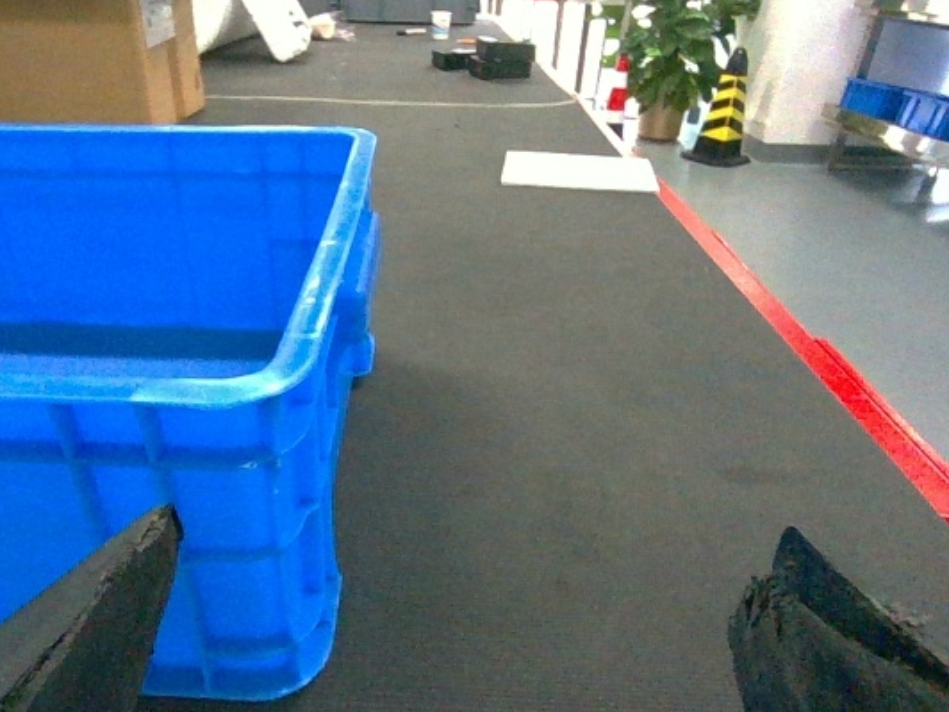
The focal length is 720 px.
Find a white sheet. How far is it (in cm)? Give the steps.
Pixel: (578, 170)
Edges: (502, 167), (655, 175)
Apparent size = √((655 − 502)² + (175 − 167)²) = 153 px
Physical size ≈ 21.8 cm
Distance from the camera = focal length × physical size ÷ apparent size = 720 × 21.8 ÷ 153 = 102.6 cm
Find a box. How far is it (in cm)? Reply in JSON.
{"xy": [41, 464], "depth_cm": 23.9}
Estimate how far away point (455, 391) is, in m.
0.54
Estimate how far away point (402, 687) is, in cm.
32.3
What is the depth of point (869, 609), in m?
0.08
